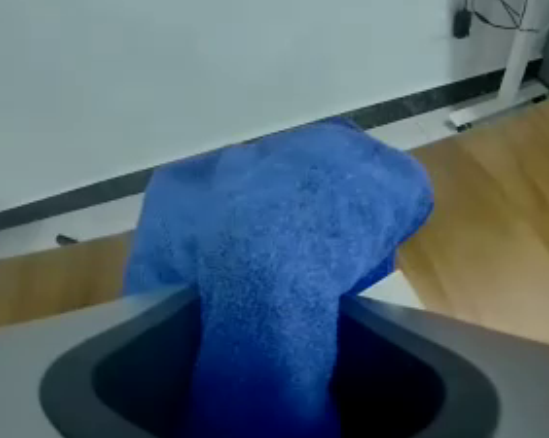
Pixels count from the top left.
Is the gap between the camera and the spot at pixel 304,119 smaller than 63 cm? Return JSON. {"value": false}
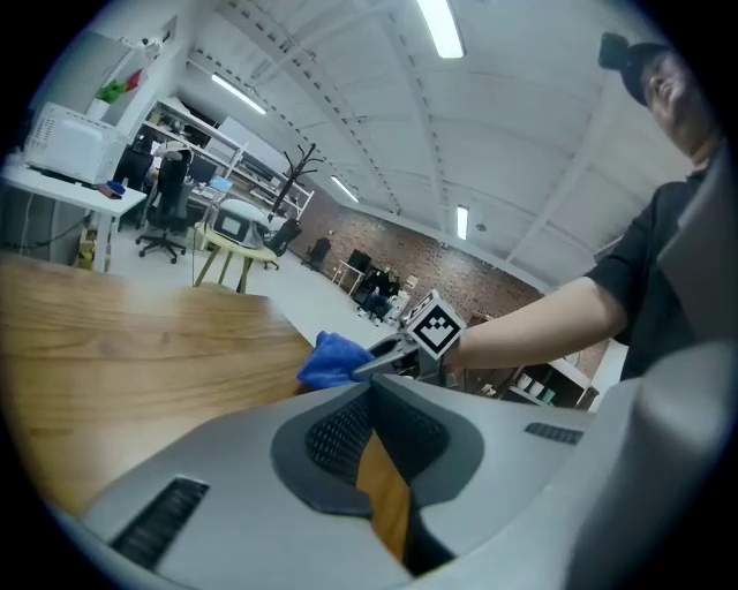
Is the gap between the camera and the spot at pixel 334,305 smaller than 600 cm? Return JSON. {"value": true}
